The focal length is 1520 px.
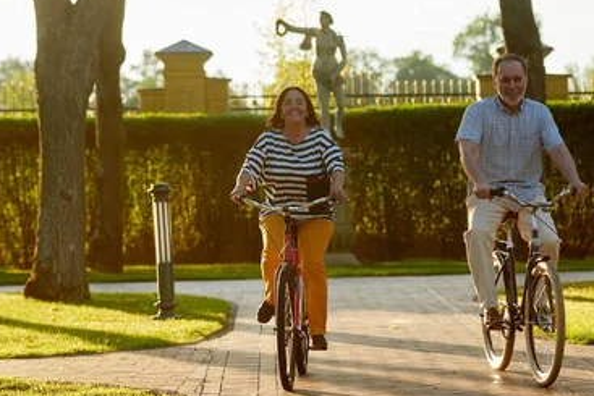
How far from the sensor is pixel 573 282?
19.2 meters

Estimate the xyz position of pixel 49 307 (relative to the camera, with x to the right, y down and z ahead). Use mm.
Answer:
(-2654, 1179, 16348)

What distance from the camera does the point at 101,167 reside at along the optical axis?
24058mm

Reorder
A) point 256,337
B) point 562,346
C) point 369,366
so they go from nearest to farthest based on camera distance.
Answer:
point 562,346
point 369,366
point 256,337

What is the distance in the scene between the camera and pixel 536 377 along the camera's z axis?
9.37 metres

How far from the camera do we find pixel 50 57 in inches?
667

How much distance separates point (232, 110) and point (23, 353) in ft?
59.6

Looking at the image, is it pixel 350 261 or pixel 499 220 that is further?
pixel 350 261

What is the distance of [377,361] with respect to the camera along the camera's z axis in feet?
35.9

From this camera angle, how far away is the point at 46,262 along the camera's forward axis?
1724cm

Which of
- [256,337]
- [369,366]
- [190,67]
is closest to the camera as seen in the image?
[369,366]

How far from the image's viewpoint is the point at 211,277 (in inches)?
898

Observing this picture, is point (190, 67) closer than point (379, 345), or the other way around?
point (379, 345)

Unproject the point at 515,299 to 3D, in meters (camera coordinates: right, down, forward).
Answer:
(1.38, 0.64, 9.61)

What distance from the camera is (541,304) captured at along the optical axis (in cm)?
922

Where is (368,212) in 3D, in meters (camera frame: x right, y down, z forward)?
(1.20, 0.25, 25.70)

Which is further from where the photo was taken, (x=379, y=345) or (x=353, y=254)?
(x=353, y=254)

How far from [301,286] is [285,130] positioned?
1124mm

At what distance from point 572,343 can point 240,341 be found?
2.77m

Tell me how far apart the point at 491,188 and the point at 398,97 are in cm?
2009

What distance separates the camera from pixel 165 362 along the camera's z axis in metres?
11.3

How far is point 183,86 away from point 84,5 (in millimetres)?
12224

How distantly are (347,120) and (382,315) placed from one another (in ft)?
35.9
